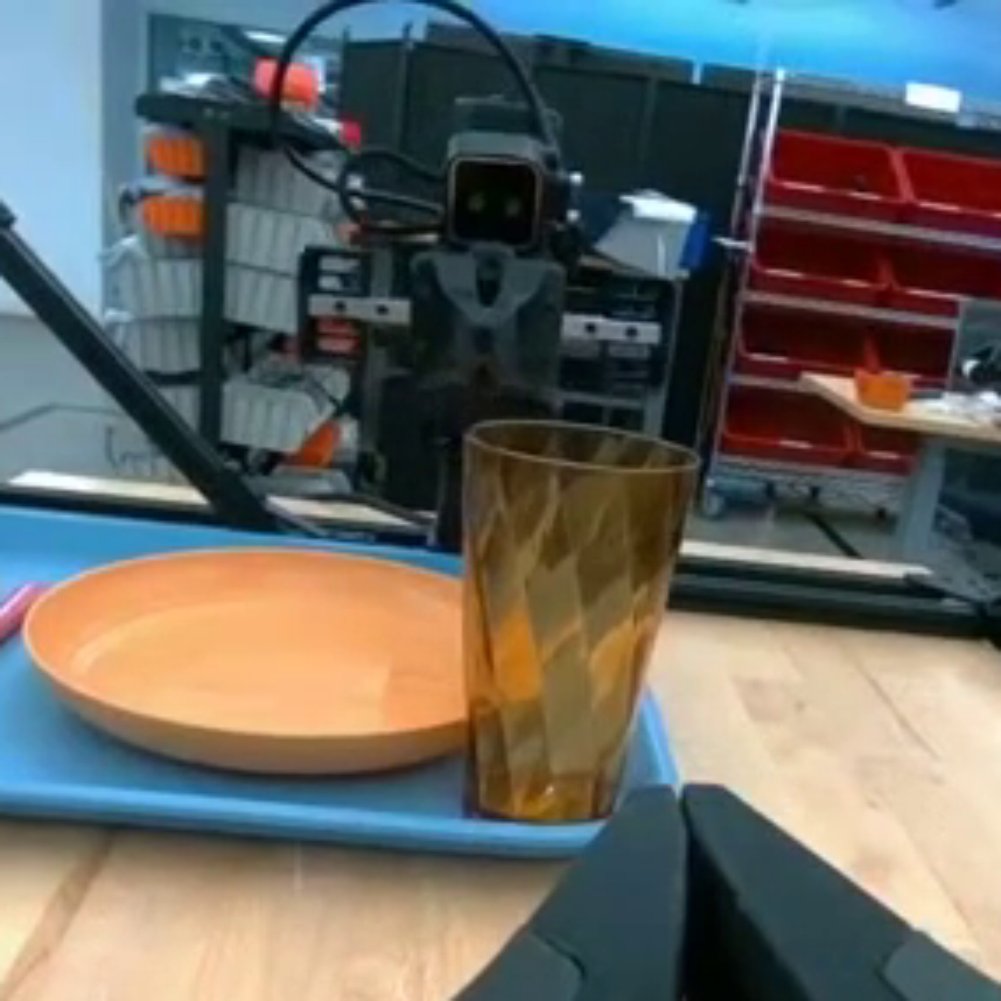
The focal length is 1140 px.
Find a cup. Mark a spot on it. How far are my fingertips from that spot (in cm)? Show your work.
Where the fingertips would meet: at (672, 828), depth ≈ 10.9 cm
Cup: at (575, 488), depth ≈ 37.8 cm
Ahead = object depth − fingertip depth = 37.8 − 10.9 = 26.9 cm
Right of the fingertips ≈ -0.6 cm
Down from the fingertips ≈ -6.7 cm
Total distance = √(ahead² + right² + down²) = √(26.9² + (-0.6)² + (-6.7)²) = 27.7 cm
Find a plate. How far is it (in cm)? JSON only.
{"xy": [257, 659], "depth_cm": 55.7}
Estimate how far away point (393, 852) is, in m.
0.42
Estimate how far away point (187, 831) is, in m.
0.42
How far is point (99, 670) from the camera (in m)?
0.51
